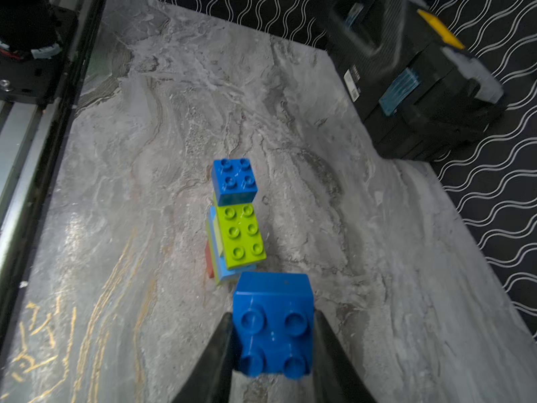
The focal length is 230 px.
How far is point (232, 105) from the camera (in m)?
0.408
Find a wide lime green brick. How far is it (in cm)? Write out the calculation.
Location: (245, 252)
Opposite edges: (232, 205), (247, 264)
Span in the image = sqrt((247 - 232)^2 + (264 - 205)^2) = 61 px
Actual span ≈ 4.8 cm
Depth = focal length * actual span / span in the image = 230 * 4.8 / 61 = 18.1 cm
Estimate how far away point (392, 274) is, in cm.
36.1
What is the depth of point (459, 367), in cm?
32.6
